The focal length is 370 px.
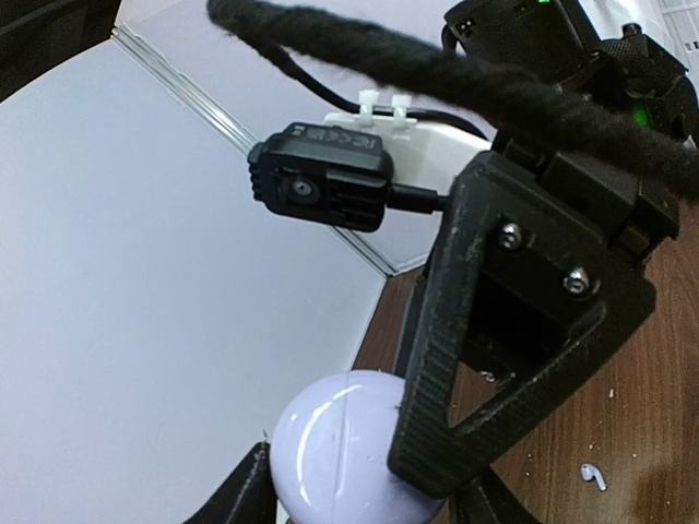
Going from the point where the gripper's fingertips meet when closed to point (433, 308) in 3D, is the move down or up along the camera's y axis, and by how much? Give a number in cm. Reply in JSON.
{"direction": "up", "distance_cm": 4.4}

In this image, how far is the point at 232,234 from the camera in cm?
72.3

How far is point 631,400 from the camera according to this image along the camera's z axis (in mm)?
291

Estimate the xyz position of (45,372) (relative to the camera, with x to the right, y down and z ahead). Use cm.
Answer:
(-49.7, 15.9, 42.0)

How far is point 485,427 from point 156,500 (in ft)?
2.066

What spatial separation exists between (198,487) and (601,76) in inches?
28.00

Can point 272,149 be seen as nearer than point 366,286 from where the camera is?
Yes

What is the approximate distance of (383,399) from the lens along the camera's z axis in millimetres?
90

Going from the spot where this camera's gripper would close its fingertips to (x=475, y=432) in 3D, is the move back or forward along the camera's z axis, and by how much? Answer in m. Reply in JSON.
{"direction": "back", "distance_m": 0.018}

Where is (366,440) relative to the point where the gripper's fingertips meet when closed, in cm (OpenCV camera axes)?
(0.1, -1.2, -0.9)

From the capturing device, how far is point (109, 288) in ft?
1.751

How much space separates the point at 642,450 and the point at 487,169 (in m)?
0.341

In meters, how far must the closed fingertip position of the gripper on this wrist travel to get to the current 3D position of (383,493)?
0.017

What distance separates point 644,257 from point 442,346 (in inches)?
2.79

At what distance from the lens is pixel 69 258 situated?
49.8 cm

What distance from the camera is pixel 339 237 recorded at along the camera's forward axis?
2.961ft

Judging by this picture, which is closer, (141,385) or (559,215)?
(559,215)

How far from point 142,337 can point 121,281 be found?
0.350 ft

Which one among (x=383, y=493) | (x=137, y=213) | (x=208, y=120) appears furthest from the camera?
(x=208, y=120)

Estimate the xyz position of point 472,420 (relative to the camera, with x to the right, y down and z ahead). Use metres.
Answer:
(0.026, 0.034, 0.078)

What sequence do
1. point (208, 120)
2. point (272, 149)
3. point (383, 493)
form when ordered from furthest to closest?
point (208, 120)
point (272, 149)
point (383, 493)

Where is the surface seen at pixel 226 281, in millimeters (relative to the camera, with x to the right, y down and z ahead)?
(-259, 17, 686)

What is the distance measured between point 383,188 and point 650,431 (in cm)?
35.0

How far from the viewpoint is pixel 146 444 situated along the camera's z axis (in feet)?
1.608

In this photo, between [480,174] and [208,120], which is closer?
[480,174]

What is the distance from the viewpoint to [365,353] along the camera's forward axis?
0.762 metres

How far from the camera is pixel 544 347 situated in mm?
120
